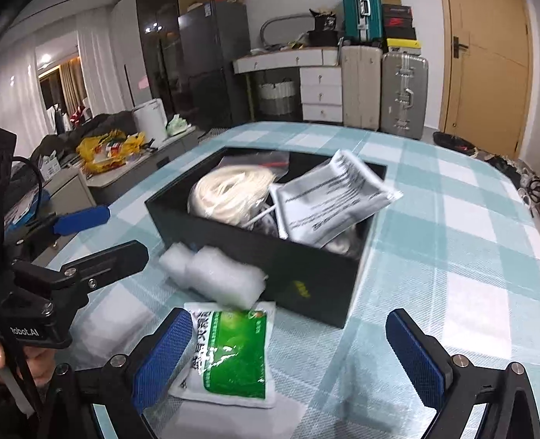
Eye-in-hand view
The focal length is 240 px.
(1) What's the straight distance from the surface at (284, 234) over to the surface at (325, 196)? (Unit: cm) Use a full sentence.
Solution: The distance from the surface at (284, 234) to the surface at (325, 196) is 3.8 centimeters.
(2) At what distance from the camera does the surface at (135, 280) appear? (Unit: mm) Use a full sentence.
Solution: From where the picture was taken, the surface at (135, 280) is about 213 millimeters away.
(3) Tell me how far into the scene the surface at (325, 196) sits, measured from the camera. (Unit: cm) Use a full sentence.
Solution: Looking through the camera, the surface at (325, 196) is about 15.7 centimeters away.
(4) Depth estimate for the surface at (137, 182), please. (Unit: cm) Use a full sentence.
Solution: From the viewpoint of this photo, the surface at (137, 182) is 87.7 centimeters away.
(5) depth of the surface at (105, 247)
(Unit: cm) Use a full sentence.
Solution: The surface at (105, 247) has a depth from the camera of 26.8 centimeters.
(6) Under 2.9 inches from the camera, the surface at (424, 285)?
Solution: no
